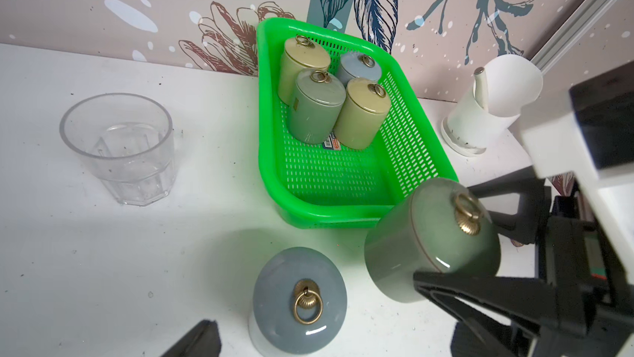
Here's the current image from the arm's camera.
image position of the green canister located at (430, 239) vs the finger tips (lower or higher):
Higher.
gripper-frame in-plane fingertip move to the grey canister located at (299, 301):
3.0 cm to the left, 7.5 cm down.
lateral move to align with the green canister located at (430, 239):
6.3 cm to the right.
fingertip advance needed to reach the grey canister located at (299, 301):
7.5 cm.
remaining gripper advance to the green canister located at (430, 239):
7.6 cm.
